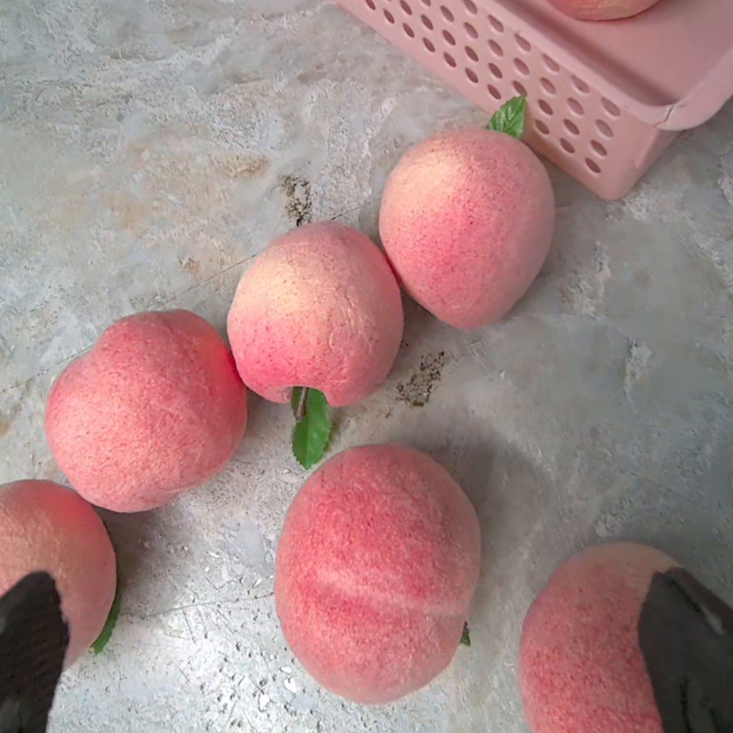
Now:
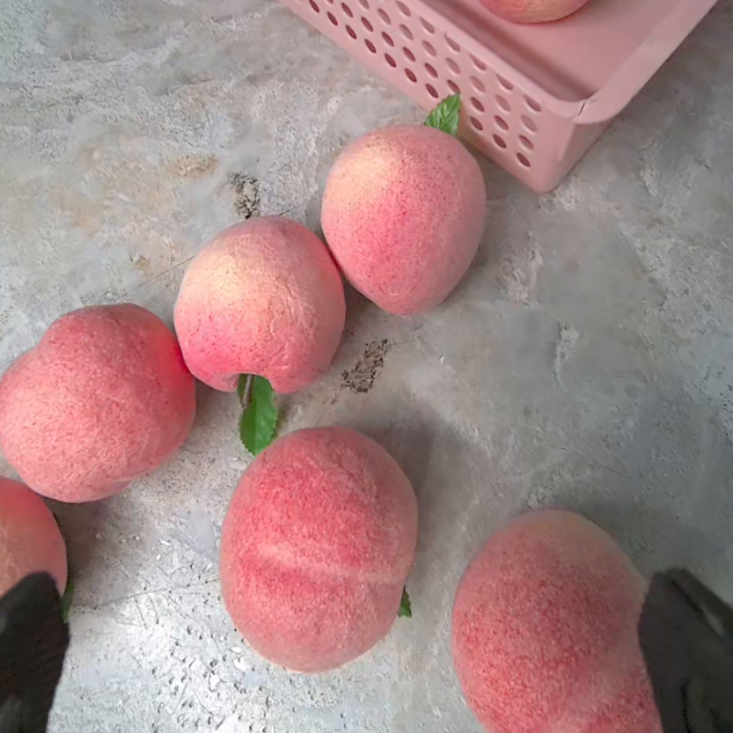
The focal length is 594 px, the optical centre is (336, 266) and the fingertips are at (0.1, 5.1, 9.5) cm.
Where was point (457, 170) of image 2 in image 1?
[527, 177]
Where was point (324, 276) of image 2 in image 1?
[383, 287]
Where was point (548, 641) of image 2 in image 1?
[634, 692]
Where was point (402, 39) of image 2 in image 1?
[465, 37]
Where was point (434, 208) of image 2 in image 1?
[502, 218]
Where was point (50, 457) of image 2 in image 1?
[103, 467]
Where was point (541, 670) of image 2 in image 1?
[626, 724]
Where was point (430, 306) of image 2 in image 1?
[492, 319]
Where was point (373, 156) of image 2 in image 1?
[438, 161]
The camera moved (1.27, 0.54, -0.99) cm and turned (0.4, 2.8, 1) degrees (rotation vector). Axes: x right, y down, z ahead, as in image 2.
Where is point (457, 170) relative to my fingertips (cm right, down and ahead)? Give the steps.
Match in image 1: (527, 177)
Lens distortion: small
Corrected for the turn = (527, 177) rotated by (-0.4, -2.8, -1) degrees = (494, 179)
Shift in x = 494 - 457 = 37 px
Pixels from centre = 494 - 336 = 158 px
Depth = (focal length * move right - pixels from centre * move ahead) / shift = (594 * 1.27 - 158 * (-0.99)) / 37 = (754.38 - (-156.42)) / 37 = 910.8 / 37 = 24.6 cm
Right of the camera: about 5.0 cm
Down from the camera: about -3.7 cm
From the fingertips = (right, down, depth) - fingertips = (5.0, -3.7, 24.6) - (0.1, 5.1, 9.5) = (4.9, -8.8, 15.1) cm
Between the fingers? no
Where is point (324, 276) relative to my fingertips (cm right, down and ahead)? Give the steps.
Match in image 1: (383, 287)
Lens distortion: small
Corrected for the turn = (383, 287) rotated by (-0.4, -2.8, -1) degrees = (354, 291)
Shift in x = 354 - 324 = 30 px
Pixels from centre = 354 - 336 = 18 px
Depth = (focal length * move right - pixels from centre * move ahead) / shift = (594 * 1.27 - 18 * (-0.99)) / 30 = (754.38 - (-17.82)) / 30 = 772.2 / 30 = 25.7 cm
Right of the camera = (x - centre x) * depth / focal length = (324 - 336) * 25.7 / 594 = -0.5 cm
Down from the camera = (y - centre y) * depth / focal length = (276 - 266) * 25.7 / 594 = 0.4 cm
From the fingertips = (right, down, depth) - fingertips = (-0.5, 0.4, 25.7) - (0.1, 5.1, 9.5) = (-0.6, -4.7, 16.2) cm
Between the fingers? no
